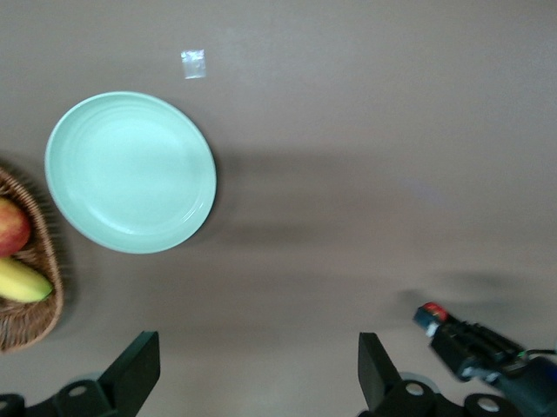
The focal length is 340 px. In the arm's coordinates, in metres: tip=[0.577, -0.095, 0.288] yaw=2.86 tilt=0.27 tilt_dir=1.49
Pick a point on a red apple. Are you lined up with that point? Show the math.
Red apple: pixel (14, 221)
Going straight down, the gripper lands at: (260, 182)
Error right in the picture ≈ -0.285 m
Error up in the picture ≈ -0.023 m
Picture right, in the arm's axes = (cos(yaw), sin(yaw)) = (cos(2.86), sin(2.86)) = (-0.961, 0.278)
Picture up, in the arm's axes = (-sin(yaw), cos(yaw)) = (-0.278, -0.961)
Move = error right × picture right + error up × picture up = -0.285 × (-0.961, 0.278) + (-0.023) × (-0.278, -0.961) = (0.280, -0.057) m
Goal = tip + move = (0.577, -0.095) + (0.280, -0.057) = (0.857, -0.152) m
Distance to move = √(0.280² + (-0.057)²) = 0.286 m
Lined up (within 0.02 m)? 0.286 ≥ 0.02, so no
